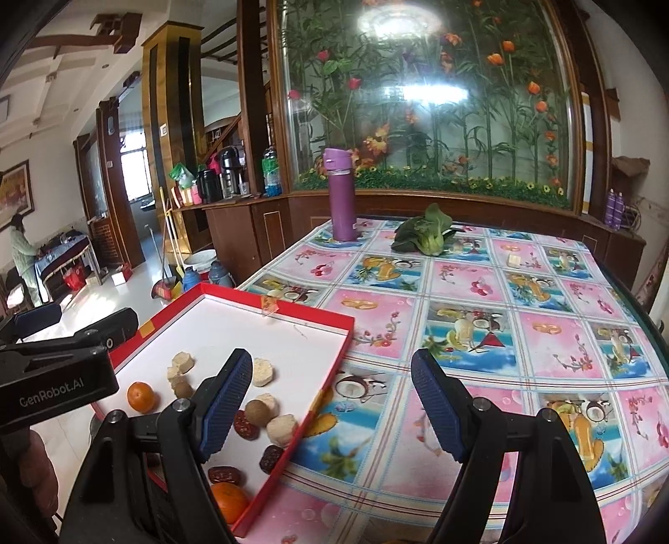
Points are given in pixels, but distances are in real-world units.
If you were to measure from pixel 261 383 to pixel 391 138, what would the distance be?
138.1 cm

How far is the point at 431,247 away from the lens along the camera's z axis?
1.580 feet

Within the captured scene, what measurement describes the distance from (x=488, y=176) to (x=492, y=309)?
119.2cm

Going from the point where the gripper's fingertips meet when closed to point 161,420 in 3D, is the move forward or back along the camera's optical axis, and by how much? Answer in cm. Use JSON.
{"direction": "back", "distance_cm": 6.8}

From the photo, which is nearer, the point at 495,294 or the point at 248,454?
the point at 248,454

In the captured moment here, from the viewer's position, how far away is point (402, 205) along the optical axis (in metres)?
1.290

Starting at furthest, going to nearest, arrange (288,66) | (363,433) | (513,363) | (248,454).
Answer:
(288,66)
(513,363)
(363,433)
(248,454)

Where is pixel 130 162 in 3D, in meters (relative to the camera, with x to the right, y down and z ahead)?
(-3.831, -2.287, 3.387)

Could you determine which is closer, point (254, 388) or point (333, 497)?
point (333, 497)

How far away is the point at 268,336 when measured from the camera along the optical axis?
31.2 cm

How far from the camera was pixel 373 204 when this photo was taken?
1341 millimetres

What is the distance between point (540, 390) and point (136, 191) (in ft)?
18.005

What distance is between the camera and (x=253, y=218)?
1.493 m

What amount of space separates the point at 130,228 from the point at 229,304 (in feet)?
11.646

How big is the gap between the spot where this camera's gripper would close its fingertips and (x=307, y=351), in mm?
168

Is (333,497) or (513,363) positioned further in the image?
(513,363)

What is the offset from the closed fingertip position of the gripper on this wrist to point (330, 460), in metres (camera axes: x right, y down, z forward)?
(-0.002, 0.108, 0.045)

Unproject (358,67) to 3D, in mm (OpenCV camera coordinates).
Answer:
(148, -1201, 1055)

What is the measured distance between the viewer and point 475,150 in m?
1.101

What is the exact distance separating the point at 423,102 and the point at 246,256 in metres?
1.443

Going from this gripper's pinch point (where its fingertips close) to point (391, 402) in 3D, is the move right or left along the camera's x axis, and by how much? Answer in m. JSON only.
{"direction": "right", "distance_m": 0.056}

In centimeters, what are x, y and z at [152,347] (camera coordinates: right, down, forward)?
(-24.6, 8.8, 28.5)

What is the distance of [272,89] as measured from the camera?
1.215m

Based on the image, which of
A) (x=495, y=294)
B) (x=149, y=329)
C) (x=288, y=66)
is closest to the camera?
(x=149, y=329)

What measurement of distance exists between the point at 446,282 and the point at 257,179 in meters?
1.478

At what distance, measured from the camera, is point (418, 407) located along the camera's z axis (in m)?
0.212

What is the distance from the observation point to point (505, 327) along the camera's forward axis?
288mm
